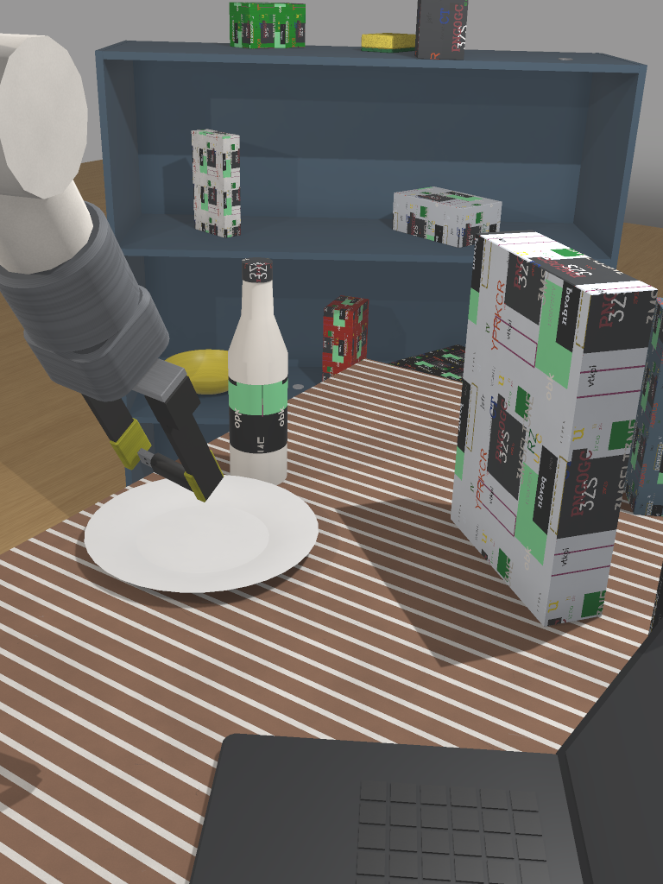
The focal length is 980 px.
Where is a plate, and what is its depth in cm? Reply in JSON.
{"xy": [201, 535], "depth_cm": 92.1}
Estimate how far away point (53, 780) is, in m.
0.644
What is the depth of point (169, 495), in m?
0.977
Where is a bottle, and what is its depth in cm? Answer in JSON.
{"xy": [258, 382], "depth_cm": 96.7}
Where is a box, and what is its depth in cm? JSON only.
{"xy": [548, 417], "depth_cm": 76.5}
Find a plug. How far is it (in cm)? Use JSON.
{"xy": [165, 467], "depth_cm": 62.2}
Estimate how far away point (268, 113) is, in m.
1.885
